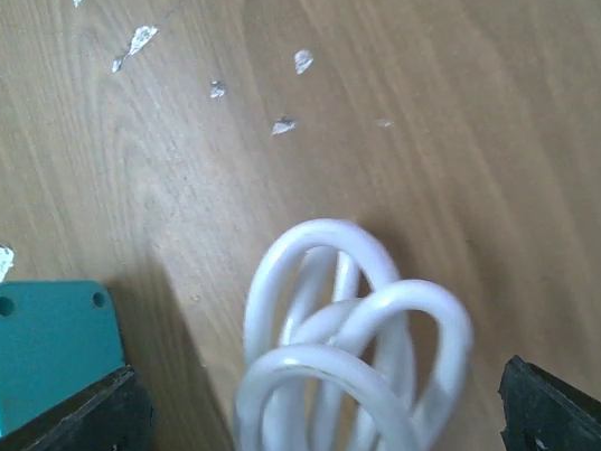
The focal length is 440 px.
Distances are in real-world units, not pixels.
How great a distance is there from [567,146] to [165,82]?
13.4 centimetres

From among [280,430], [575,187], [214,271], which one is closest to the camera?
[280,430]

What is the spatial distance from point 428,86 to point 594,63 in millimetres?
46

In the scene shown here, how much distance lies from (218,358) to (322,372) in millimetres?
82

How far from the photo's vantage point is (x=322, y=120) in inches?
5.66

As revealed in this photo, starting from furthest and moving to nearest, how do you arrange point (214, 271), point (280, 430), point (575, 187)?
1. point (214, 271)
2. point (575, 187)
3. point (280, 430)

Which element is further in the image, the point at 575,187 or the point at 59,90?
the point at 59,90

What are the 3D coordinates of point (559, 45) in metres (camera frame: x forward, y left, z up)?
(0.122, -0.074, 0.052)

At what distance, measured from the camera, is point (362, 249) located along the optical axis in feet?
0.322

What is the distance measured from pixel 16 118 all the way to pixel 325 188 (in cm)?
13.1

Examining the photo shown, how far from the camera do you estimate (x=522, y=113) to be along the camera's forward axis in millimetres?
126

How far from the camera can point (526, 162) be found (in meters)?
0.126

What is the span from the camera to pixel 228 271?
0.156 metres

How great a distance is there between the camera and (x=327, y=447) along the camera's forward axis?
0.117 metres

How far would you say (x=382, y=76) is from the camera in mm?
138

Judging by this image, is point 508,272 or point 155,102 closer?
point 508,272

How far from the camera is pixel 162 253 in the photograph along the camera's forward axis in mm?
164

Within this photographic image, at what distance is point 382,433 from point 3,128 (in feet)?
0.610

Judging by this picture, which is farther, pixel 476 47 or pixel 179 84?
pixel 179 84

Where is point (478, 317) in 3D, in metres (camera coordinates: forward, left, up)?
(0.132, -0.055, -0.028)

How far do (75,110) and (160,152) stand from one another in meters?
0.041

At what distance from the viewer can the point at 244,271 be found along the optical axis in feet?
0.507

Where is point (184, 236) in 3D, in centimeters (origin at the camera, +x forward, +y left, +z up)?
(16.1, 4.2, -0.4)
